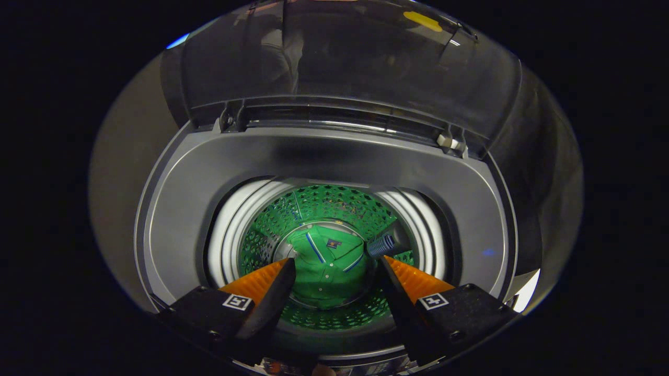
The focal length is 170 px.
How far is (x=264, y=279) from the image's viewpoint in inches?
3.87

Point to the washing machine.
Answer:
(172, 219)

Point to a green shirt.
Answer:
(326, 263)

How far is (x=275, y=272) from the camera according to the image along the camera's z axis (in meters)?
0.113

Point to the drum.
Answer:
(324, 201)

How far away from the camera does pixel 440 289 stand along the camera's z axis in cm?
7.6

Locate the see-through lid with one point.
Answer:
[345, 57]
